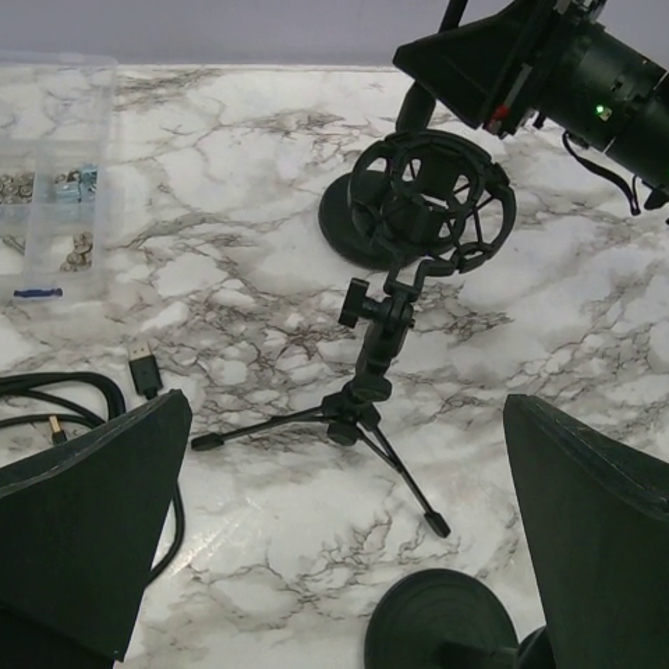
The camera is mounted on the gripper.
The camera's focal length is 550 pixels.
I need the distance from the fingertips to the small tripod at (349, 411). approximately 0.224 m
